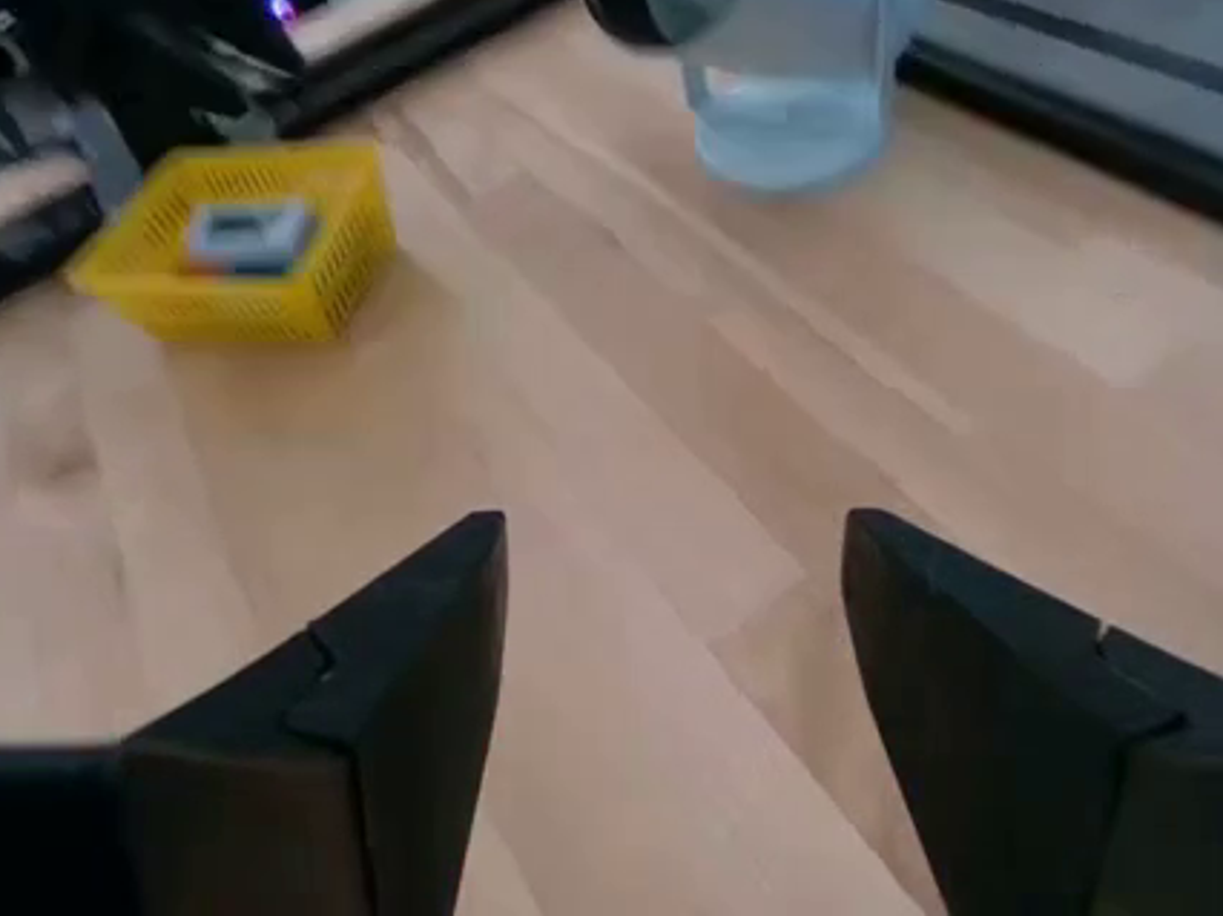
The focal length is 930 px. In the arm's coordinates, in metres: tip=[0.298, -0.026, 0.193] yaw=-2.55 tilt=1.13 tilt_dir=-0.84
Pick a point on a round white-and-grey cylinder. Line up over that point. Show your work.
Round white-and-grey cylinder: at (776, 12)
Spot straight below the gripper: below the image
Gap right in the image ≈ 0.037 m
Gap up in the image ≈ 0.328 m
Image right, in the arm's axes = (cos(yaw), sin(yaw)) = (cos(-2.55), sin(-2.55)) = (-0.830, -0.558)
Image up, in the arm's axes = (-sin(yaw), cos(yaw)) = (0.558, -0.830)
Move = gap right × image right + gap up × image up = 0.037 × (-0.830, -0.558) + 0.328 × (0.558, -0.830) = (0.152, -0.293) m
Target = tip + move = (0.298, -0.026) + (0.152, -0.293) = (0.450, -0.319) m
Distance to move = √(0.152² + (-0.293)²) = 0.330 m
Already lined up (within 0.02 m)? 0.330 ≥ 0.02, so no
